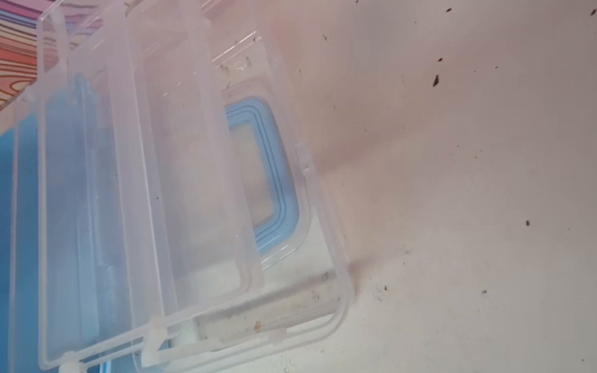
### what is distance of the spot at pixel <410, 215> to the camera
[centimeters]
24.4

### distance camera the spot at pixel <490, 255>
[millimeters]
221

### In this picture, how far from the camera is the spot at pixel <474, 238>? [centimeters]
22.6

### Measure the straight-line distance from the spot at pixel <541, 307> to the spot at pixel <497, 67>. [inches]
5.6

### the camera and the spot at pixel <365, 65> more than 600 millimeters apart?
No.

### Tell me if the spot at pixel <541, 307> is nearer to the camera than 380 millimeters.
Yes.

